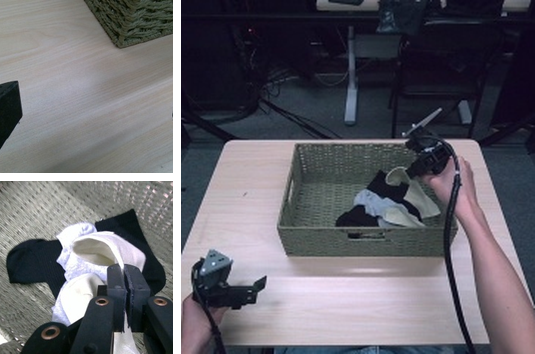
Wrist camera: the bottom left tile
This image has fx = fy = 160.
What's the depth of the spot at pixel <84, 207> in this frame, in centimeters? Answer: 28.7 cm
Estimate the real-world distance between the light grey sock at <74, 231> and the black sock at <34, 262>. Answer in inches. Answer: 3.2 in
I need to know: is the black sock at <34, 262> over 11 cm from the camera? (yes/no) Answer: Yes
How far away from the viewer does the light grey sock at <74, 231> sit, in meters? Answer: 0.257 m
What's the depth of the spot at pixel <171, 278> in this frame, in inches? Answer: 9.6 in
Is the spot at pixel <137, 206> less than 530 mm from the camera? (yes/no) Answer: Yes
